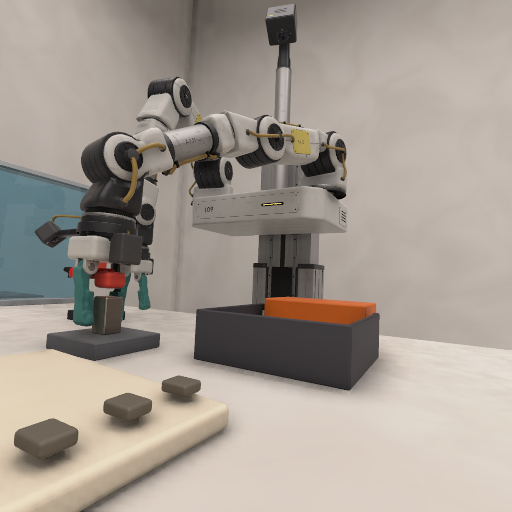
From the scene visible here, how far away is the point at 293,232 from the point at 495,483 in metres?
0.880

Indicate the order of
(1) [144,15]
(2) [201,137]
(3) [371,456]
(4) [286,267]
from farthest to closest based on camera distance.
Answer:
(1) [144,15] → (4) [286,267] → (2) [201,137] → (3) [371,456]

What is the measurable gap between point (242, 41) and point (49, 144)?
1.629 metres

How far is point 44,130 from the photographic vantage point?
68.76 inches

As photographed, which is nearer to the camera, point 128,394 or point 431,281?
point 128,394

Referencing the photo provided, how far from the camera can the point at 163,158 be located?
0.444 metres

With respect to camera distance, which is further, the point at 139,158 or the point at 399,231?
the point at 399,231

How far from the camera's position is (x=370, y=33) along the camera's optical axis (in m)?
2.012

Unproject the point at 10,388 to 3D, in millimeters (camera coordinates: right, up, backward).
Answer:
(-155, -84, -206)

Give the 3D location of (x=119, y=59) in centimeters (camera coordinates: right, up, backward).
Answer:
(-90.5, 130.3, -215.4)

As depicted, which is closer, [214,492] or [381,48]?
[214,492]

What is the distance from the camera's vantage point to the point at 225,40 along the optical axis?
2580 millimetres

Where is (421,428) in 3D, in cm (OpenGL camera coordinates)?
(10.6, -11.0, -20.8)

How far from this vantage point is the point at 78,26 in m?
1.909

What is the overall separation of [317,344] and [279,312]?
0.555ft

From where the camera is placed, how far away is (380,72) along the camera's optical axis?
1.963 metres

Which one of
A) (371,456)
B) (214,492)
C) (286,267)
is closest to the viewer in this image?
(214,492)

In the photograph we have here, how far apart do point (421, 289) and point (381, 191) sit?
59.9 centimetres

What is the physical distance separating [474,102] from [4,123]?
2386 mm

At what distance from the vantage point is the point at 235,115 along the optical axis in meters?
0.555

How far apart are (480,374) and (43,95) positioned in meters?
2.195

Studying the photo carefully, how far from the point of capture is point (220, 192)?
1008mm

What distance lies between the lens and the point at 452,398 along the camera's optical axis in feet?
0.876
